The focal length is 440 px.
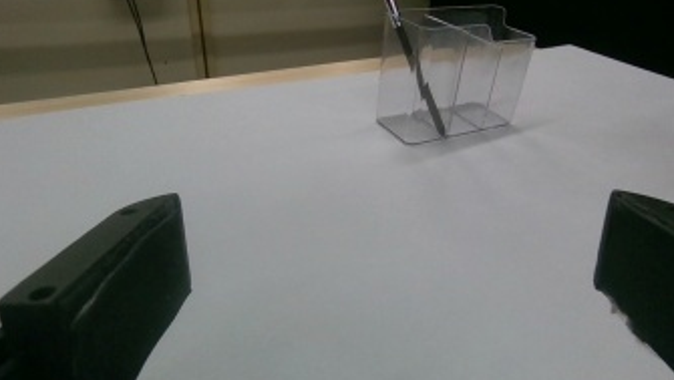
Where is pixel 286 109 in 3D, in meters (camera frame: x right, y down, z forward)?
(-0.048, -0.078, 0.422)

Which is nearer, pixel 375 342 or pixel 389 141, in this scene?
pixel 375 342

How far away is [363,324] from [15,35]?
1.406m

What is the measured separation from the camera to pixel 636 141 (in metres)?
0.407

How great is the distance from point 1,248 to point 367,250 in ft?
0.688

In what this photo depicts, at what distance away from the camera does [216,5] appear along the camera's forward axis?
1.420m

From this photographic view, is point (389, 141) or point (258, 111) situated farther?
point (258, 111)

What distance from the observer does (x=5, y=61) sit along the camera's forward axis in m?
1.208

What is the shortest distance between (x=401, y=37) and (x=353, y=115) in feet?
0.317

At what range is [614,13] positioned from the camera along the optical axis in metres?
1.071

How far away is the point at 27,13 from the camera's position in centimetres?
117.8

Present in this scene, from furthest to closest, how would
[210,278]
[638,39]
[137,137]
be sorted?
[638,39] → [137,137] → [210,278]

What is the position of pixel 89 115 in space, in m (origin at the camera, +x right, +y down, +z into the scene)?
(-0.221, -0.067, 0.391)

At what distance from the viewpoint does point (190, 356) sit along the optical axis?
0.199 m

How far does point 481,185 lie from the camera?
1.081 ft

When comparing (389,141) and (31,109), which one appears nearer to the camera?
(389,141)

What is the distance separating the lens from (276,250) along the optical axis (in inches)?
10.24

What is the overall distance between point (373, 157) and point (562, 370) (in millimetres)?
205

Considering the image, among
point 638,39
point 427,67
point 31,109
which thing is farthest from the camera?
point 638,39

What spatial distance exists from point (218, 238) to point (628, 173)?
331 mm

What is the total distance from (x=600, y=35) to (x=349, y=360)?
1249 millimetres

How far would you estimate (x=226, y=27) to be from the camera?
147.4 cm

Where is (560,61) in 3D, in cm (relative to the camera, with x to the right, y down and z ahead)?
(31.7, -18.3, 60.3)
